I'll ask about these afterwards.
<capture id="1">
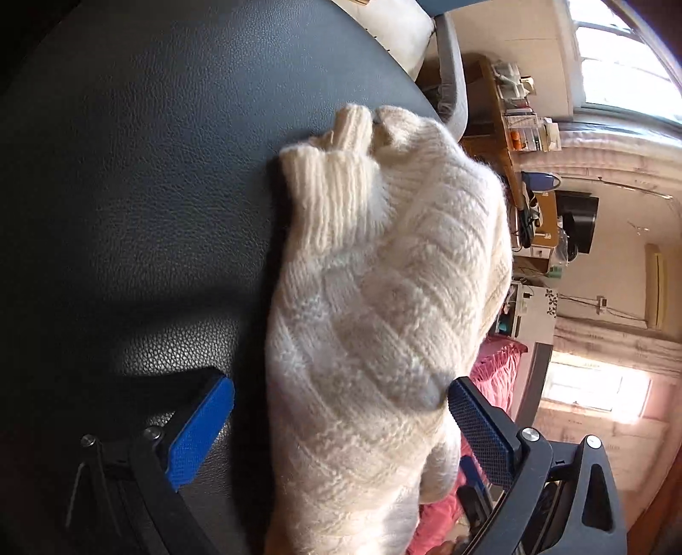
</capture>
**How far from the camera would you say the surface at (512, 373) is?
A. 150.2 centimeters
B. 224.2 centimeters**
A

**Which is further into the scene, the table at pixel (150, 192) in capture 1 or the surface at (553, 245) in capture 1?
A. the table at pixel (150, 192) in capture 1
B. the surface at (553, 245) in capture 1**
B

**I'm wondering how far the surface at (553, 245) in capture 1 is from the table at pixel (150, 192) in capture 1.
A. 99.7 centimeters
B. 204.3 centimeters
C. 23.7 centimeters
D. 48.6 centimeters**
B

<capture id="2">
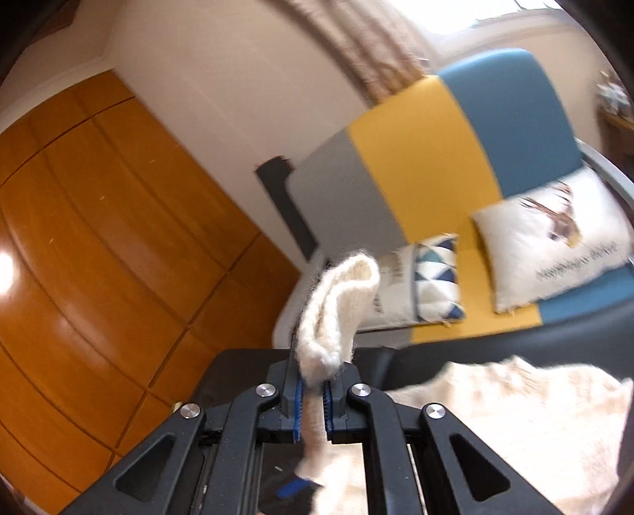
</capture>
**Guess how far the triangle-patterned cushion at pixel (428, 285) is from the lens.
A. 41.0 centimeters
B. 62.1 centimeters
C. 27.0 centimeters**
B

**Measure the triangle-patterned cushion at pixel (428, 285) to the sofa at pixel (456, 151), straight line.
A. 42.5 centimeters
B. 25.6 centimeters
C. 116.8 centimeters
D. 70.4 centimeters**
A

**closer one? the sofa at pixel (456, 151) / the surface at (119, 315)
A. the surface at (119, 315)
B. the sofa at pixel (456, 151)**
B

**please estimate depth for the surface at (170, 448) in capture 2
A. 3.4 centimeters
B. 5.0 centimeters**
B

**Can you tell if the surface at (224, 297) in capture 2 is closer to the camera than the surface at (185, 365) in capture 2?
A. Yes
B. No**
B

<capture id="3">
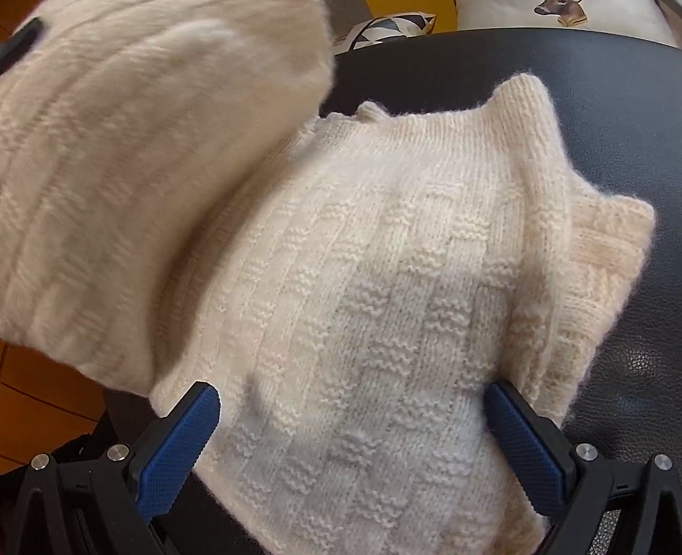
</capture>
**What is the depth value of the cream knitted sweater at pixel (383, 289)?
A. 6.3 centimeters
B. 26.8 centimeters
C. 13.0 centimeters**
C

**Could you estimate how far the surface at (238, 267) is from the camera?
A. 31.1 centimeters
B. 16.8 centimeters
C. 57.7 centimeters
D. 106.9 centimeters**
B

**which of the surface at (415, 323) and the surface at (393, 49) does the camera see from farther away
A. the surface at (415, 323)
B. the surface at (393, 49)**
B

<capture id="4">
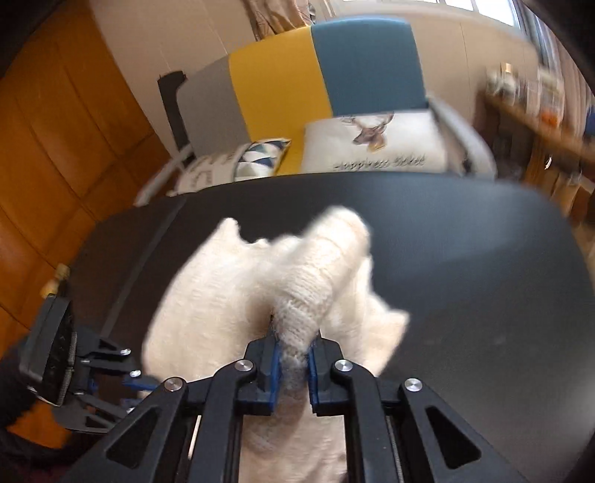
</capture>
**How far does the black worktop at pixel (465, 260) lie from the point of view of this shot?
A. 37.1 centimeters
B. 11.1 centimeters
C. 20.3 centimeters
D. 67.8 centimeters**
C

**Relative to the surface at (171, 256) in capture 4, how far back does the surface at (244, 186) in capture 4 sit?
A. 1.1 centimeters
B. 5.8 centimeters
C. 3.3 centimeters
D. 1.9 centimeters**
B

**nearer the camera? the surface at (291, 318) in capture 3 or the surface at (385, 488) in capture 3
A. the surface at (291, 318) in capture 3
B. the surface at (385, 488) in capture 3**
B

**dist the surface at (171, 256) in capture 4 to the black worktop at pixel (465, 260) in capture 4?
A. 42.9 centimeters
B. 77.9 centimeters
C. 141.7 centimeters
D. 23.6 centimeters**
A

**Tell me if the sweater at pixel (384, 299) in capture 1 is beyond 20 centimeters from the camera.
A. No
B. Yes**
A

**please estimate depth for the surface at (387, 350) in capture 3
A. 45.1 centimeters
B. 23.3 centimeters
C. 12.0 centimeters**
C

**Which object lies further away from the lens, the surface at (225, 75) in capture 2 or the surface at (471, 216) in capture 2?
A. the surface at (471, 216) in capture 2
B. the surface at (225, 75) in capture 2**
B

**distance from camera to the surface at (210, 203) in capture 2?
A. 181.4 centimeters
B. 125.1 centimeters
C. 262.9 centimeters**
B

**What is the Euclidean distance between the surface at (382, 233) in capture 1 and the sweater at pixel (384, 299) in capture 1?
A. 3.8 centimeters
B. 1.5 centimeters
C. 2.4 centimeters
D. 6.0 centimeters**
A

